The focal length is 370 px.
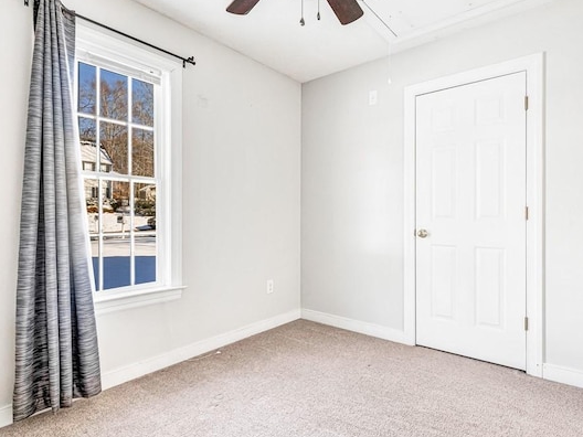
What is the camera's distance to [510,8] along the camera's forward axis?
2.46 meters

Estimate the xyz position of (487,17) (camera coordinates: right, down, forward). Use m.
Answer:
(1.40, -1.44, 2.58)

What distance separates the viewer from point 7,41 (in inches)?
78.1

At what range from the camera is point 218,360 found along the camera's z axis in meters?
2.80

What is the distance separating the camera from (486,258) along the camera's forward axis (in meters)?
2.69

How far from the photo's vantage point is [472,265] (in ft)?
9.05

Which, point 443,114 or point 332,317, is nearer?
point 443,114

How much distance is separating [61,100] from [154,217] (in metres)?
0.97

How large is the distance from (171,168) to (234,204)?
0.66 metres

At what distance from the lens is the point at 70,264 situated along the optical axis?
2.09 meters

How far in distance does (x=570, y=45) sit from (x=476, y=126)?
715 mm

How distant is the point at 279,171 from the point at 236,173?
0.59 metres

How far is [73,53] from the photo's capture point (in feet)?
7.10

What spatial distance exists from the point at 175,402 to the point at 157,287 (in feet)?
2.73

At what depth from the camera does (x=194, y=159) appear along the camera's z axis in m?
2.88

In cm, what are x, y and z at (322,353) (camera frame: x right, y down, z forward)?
(25, 108, 292)

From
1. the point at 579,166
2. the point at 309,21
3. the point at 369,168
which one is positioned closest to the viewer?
the point at 579,166

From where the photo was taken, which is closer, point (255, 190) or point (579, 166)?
point (579, 166)

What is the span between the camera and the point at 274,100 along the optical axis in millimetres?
3592

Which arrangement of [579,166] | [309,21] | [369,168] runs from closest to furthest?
[579,166] < [309,21] < [369,168]

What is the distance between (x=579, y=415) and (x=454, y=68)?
2.43 meters

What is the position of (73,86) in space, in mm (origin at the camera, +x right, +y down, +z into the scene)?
(-1247, -756, 2157)

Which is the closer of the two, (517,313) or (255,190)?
(517,313)
